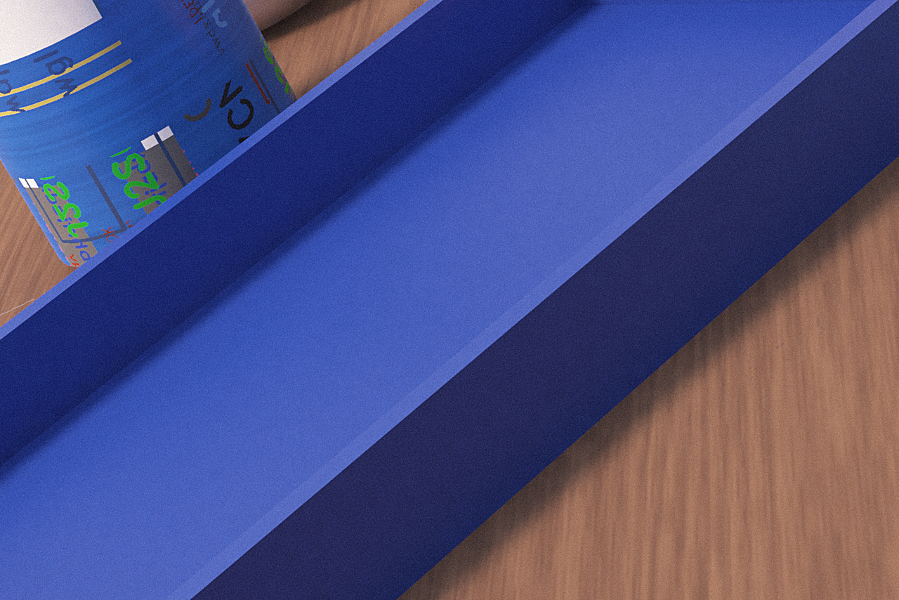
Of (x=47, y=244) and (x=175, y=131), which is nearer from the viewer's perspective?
(x=175, y=131)

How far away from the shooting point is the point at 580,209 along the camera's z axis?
0.697 meters

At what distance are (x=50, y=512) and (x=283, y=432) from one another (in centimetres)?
6.2

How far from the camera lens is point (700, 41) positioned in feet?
2.473

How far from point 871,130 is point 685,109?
0.275 ft

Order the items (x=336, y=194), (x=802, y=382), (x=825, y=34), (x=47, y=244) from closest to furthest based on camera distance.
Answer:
(x=802, y=382) < (x=825, y=34) < (x=336, y=194) < (x=47, y=244)

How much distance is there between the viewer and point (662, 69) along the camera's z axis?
0.749m

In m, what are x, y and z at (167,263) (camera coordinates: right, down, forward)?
(-0.071, -0.009, 0.750)

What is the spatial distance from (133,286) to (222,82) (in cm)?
7.6

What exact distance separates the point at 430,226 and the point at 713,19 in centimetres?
9.5

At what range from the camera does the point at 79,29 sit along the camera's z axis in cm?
77.4

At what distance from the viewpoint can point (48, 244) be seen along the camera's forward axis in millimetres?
866

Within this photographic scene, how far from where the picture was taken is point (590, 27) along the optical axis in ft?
2.626

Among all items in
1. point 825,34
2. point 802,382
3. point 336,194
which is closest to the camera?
point 802,382

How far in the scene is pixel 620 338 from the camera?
0.609 m

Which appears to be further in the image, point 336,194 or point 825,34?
point 336,194

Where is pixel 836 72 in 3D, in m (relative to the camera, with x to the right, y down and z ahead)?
(0.082, -0.048, 0.637)

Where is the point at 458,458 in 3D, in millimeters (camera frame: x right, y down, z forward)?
(2, 31, 588)

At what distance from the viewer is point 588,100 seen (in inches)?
29.73

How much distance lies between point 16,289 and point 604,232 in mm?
280

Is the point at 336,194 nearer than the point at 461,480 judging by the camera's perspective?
No

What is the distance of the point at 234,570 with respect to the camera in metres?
0.560

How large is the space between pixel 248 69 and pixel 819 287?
0.238 m
